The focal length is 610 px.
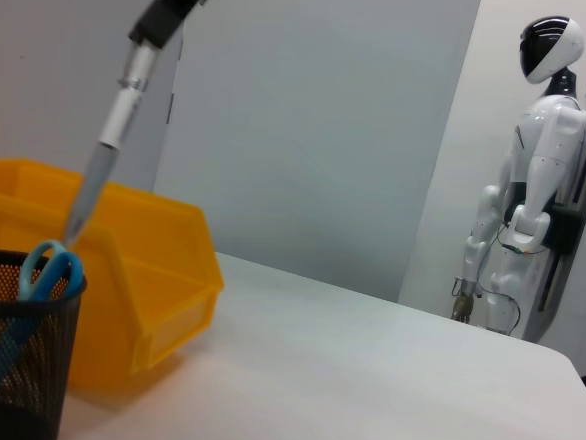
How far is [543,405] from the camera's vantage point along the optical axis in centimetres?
58.8

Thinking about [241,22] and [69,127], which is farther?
[241,22]

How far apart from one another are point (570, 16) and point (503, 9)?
23.9 cm

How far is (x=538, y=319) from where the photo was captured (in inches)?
78.62

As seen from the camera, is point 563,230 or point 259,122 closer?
point 259,122

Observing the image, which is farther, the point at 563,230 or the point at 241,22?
the point at 563,230

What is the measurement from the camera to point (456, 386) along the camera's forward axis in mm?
584

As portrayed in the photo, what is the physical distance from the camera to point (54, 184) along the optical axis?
0.540 m

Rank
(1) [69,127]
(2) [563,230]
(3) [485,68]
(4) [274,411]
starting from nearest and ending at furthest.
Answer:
(4) [274,411] < (1) [69,127] < (2) [563,230] < (3) [485,68]

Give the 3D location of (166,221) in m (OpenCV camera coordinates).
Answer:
(-0.108, 0.001, 0.517)

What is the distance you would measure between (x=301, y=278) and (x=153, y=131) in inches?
11.58

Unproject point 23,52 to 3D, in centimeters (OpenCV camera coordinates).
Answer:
(-24.9, -15.5, 56.3)

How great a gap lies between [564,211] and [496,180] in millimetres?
539

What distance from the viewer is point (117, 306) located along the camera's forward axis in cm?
39.3

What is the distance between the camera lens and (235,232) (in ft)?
3.019

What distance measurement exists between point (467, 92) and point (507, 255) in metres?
0.892

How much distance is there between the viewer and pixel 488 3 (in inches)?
94.41

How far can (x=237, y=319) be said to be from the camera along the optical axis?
24.52 inches

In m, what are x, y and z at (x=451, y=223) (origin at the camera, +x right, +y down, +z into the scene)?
(0.646, 0.014, 2.514)

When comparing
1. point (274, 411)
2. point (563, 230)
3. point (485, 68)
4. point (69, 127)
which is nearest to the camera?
point (274, 411)

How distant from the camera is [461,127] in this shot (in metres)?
2.478

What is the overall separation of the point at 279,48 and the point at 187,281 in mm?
469

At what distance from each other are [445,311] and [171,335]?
88.02 inches
